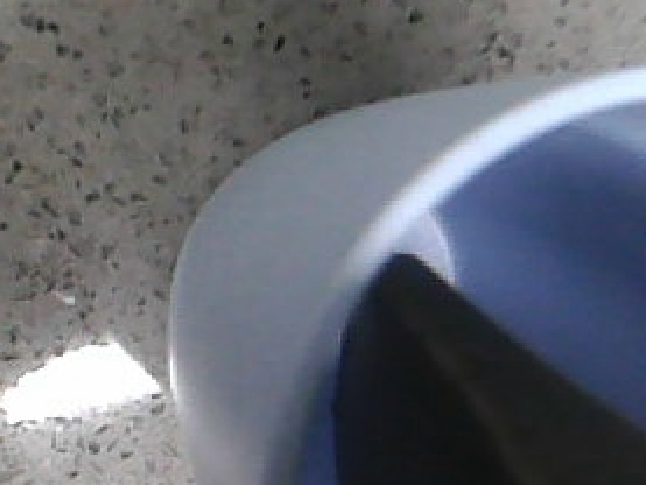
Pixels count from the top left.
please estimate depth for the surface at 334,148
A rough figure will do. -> 0.14 metres
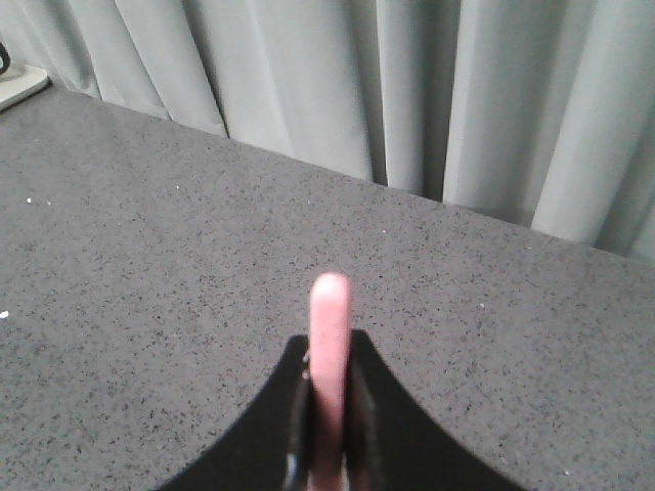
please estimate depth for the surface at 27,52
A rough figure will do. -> 0.76 metres
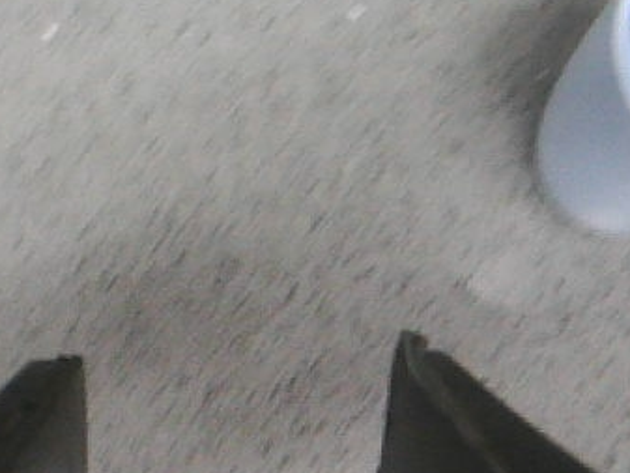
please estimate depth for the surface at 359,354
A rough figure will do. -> 0.31 metres
